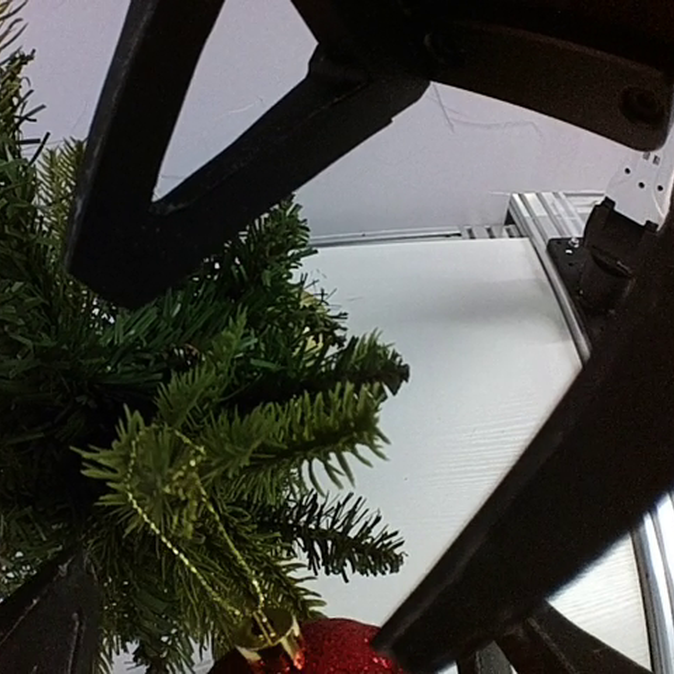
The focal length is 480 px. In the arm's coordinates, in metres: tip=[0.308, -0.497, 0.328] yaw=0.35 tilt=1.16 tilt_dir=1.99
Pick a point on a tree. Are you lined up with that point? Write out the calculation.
Tree: at (111, 400)
Going straight down, the gripper lands at: (336, 644)
Gap right in the image ≈ -0.055 m
Gap up in the image ≈ 0.057 m
Image right, in the arm's axes = (cos(yaw), sin(yaw)) = (cos(0.35), sin(0.35)) = (0.939, 0.343)
Image up, in the arm's axes = (-sin(yaw), cos(yaw)) = (-0.343, 0.939)
Move = gap right × image right + gap up × image up = -0.055 × (0.939, 0.343) + 0.057 × (-0.343, 0.939) = (-0.071, 0.035) m
Target = tip + move = (0.308, -0.497) + (-0.071, 0.035) = (0.237, -0.462) m
Length of the move = √((-0.071)² + 0.035²) = 0.079 m
Lined up (within 0.02 m)? 0.079 ≥ 0.02, so no
